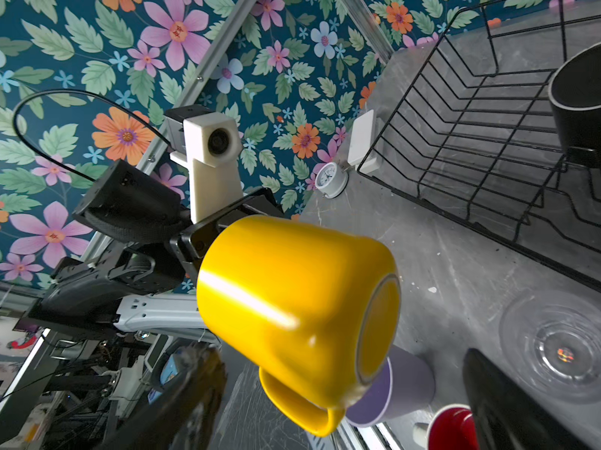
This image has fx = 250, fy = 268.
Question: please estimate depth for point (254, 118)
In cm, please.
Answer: About 73.9 cm.

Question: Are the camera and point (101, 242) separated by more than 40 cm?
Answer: Yes.

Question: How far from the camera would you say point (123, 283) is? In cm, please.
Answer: About 34.5 cm.

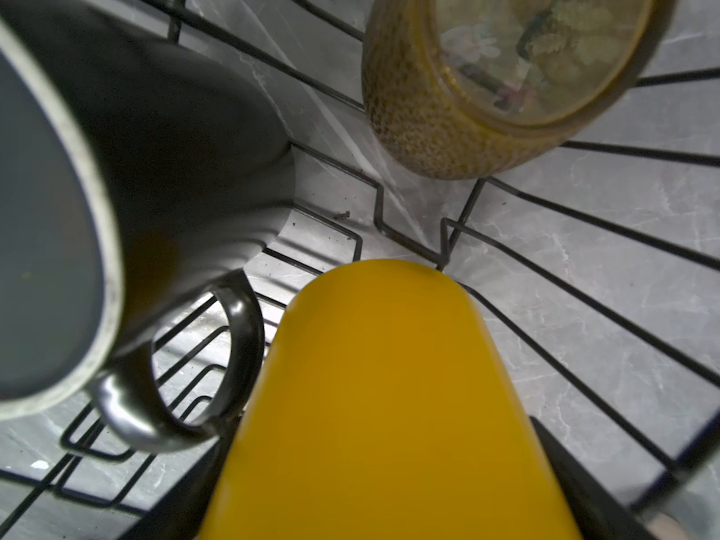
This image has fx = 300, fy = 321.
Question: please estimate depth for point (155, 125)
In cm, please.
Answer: About 5.9 cm.

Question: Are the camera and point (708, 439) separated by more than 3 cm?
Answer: Yes.

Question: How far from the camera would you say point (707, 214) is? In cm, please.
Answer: About 15.7 cm.

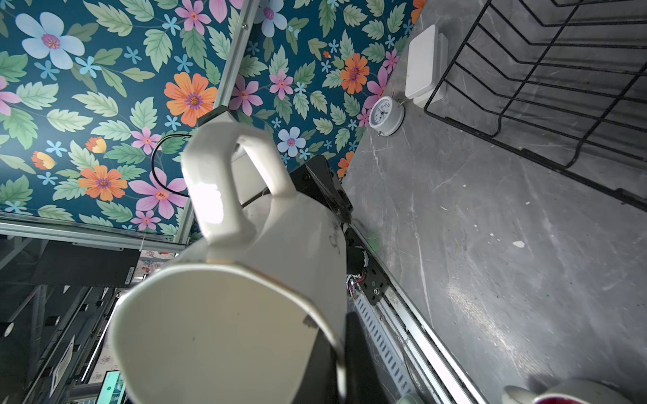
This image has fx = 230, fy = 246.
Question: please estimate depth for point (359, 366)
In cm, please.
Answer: About 6.4 cm.

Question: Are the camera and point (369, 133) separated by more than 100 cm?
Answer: No.

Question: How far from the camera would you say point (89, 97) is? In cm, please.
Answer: About 49.5 cm.

